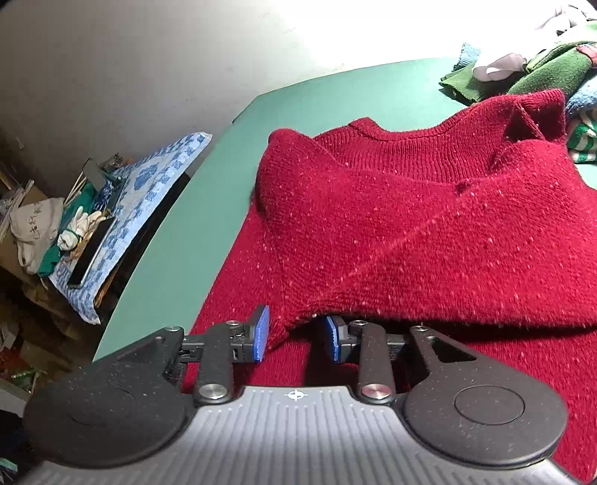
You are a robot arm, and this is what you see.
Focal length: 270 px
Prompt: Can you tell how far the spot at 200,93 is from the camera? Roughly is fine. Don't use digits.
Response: Twenty-two inches.

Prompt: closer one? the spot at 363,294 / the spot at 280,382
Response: The spot at 363,294.

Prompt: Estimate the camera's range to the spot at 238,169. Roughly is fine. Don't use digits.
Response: Fourteen inches.

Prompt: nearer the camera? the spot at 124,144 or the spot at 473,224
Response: The spot at 473,224.

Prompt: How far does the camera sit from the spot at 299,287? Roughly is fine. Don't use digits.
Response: Seven inches.

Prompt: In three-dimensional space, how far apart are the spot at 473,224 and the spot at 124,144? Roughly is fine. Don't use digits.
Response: Thirty-eight inches.

